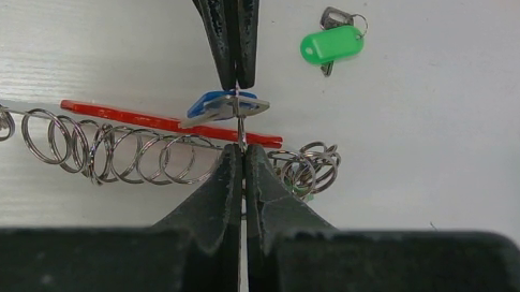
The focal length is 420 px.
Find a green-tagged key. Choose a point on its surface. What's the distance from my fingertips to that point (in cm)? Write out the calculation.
Where the fingertips would meet: pixel (245, 152), depth ≈ 14.9 cm
Green-tagged key: pixel (326, 46), depth ≈ 28.2 cm
Forward = object depth − fingertip depth = 28.2 − 14.9 = 13.3 cm
Right of the fingertips ≈ 5.3 cm
Down from the fingertips ≈ -5.6 cm
Total distance = √(forward² + right² + down²) = √(13.3² + 5.3² + (-5.6)²) = 15.4 cm
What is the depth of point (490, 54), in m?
0.343
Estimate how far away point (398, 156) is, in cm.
28.7
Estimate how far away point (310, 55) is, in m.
0.281
